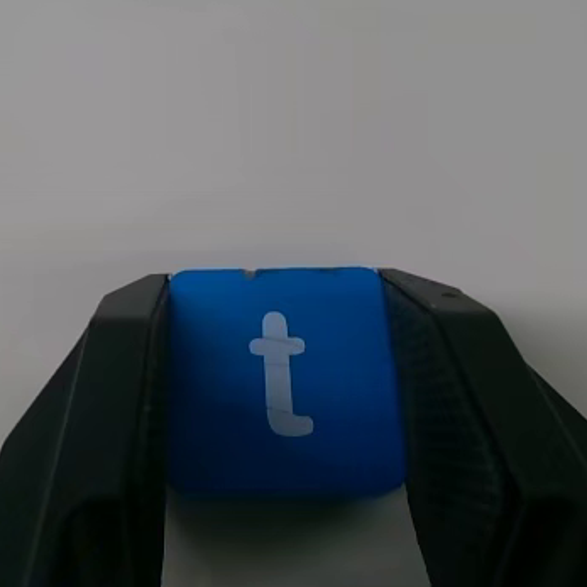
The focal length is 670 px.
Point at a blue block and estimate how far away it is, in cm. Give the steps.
Position in the image: (285, 401)
Edges: (286, 269), (286, 496)
Apparent size = 496 − 269 = 227 px
Physical size ≈ 3.0 cm
Distance from the camera = focal length × physical size / apparent size = 670 × 3.0 / 227 = 8.9 cm
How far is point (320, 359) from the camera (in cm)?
8.9
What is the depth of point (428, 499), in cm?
7.5
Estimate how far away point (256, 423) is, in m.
0.09
